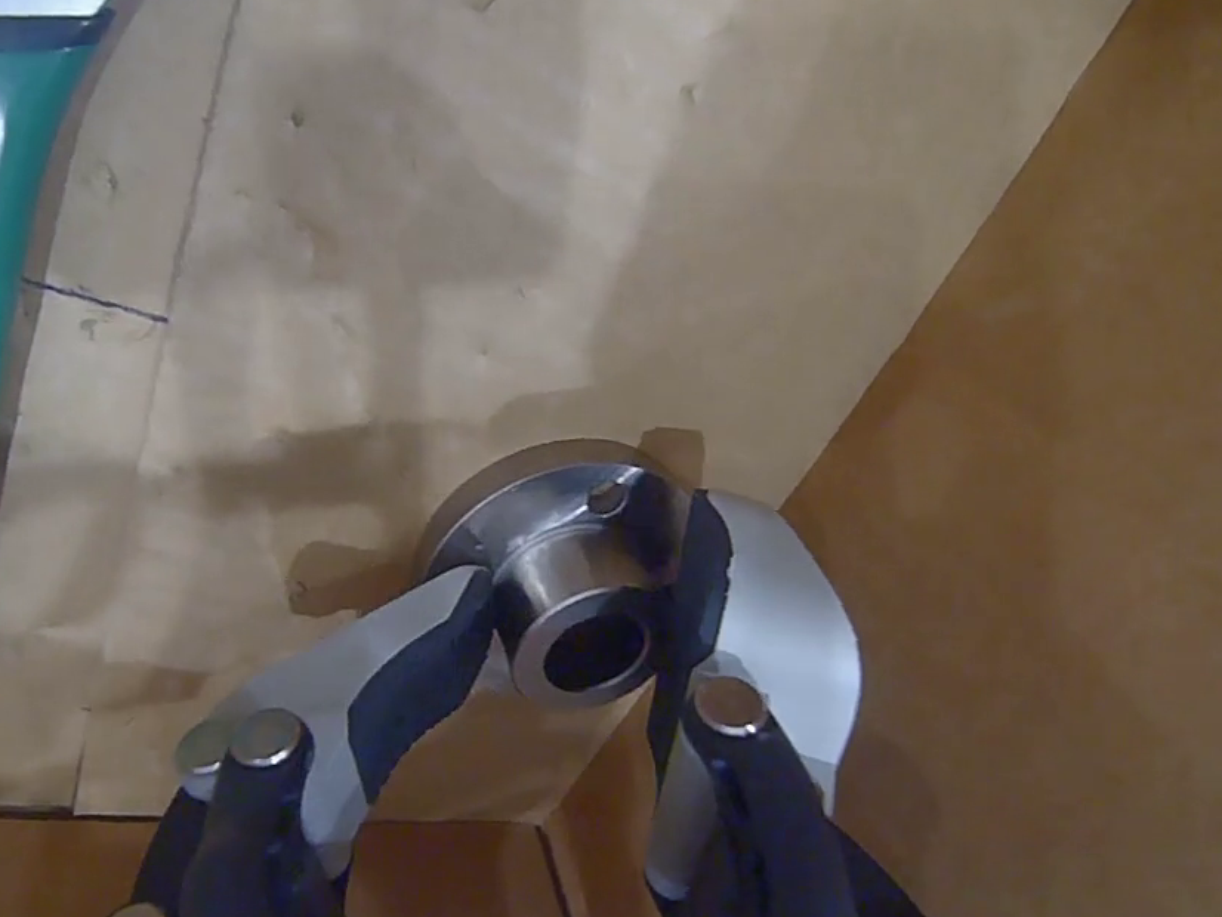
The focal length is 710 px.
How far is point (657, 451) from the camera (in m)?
0.124
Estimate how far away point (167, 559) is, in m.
0.112
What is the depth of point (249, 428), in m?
0.102
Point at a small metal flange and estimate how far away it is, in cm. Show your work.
Position in the image: (574, 530)
Endpoints: (492, 466), (651, 647)
Size in the image = sqrt((651 - 492)**2 + (647 - 466)**2) = 241 px
True size ~ 4.0 cm
Depth = focal length * true size / size in the image = 710 * 4.0 / 241 = 11.8 cm
